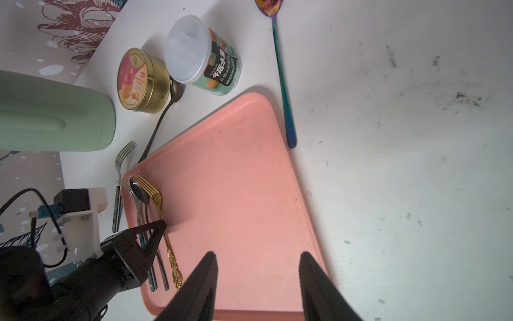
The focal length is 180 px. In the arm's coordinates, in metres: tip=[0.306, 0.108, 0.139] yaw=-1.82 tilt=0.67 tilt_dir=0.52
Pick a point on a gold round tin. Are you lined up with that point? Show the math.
Gold round tin: pixel (135, 80)
Going straight down, the gripper lands at: (313, 206)
Offset right in the picture ≈ -0.287 m
Offset up in the picture ≈ 0.174 m
Picture right, in the arm's axes = (cos(yaw), sin(yaw)) = (cos(-1.82), sin(-1.82)) = (-0.247, -0.969)
Picture up, in the arm's axes = (-sin(yaw), cos(yaw)) = (0.969, -0.247)
Move = offset right * picture right + offset up * picture up = -0.287 * (-0.247, -0.969) + 0.174 * (0.969, -0.247) = (0.239, 0.235) m
Target = tip + move = (0.306, 0.108) + (0.239, 0.235) = (0.545, 0.343) m
Distance to move = sqrt(0.239^2 + 0.235^2) = 0.335 m
Lined up (within 0.02 m)? 0.335 >= 0.02, so no
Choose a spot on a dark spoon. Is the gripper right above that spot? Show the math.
Dark spoon: pixel (161, 119)
Going straight down, the gripper lands at: (313, 206)
Offset right in the picture ≈ -0.273 m
Offset up in the picture ≈ 0.117 m
Picture right, in the arm's axes = (cos(yaw), sin(yaw)) = (cos(-1.82), sin(-1.82)) = (-0.247, -0.969)
Picture up, in the arm's axes = (-sin(yaw), cos(yaw)) = (0.969, -0.247)
Move = offset right * picture right + offset up * picture up = -0.273 * (-0.247, -0.969) + 0.117 * (0.969, -0.247) = (0.181, 0.236) m
Target = tip + move = (0.306, 0.108) + (0.181, 0.236) = (0.487, 0.344) m
Distance to move = sqrt(0.181^2 + 0.236^2) = 0.297 m
Lined up (within 0.02 m)? 0.297 >= 0.02, so no
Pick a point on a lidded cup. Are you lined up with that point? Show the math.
Lidded cup: pixel (205, 55)
Going straight down, the gripper lands at: (313, 206)
Offset right in the picture ≈ -0.099 m
Offset up in the picture ≈ 0.153 m
Picture right, in the arm's axes = (cos(yaw), sin(yaw)) = (cos(-1.82), sin(-1.82)) = (-0.247, -0.969)
Picture up, in the arm's axes = (-sin(yaw), cos(yaw)) = (0.969, -0.247)
Move = offset right * picture right + offset up * picture up = -0.099 * (-0.247, -0.969) + 0.153 * (0.969, -0.247) = (0.173, 0.058) m
Target = tip + move = (0.306, 0.108) + (0.173, 0.058) = (0.479, 0.166) m
Distance to move = sqrt(0.173^2 + 0.058^2) = 0.182 m
Lined up (within 0.02 m)? 0.182 >= 0.02, so no
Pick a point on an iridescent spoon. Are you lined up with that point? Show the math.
Iridescent spoon: pixel (282, 83)
Going straight down, the gripper lands at: (313, 206)
Offset right in the picture ≈ -0.036 m
Offset up in the picture ≈ 0.136 m
Picture right, in the arm's axes = (cos(yaw), sin(yaw)) = (cos(-1.82), sin(-1.82)) = (-0.247, -0.969)
Picture up, in the arm's axes = (-sin(yaw), cos(yaw)) = (0.969, -0.247)
Move = offset right * picture right + offset up * picture up = -0.036 * (-0.247, -0.969) + 0.136 * (0.969, -0.247) = (0.141, 0.001) m
Target = tip + move = (0.306, 0.108) + (0.141, 0.001) = (0.447, 0.109) m
Distance to move = sqrt(0.141^2 + 0.001^2) = 0.141 m
Lined up (within 0.02 m)? 0.141 >= 0.02, so no
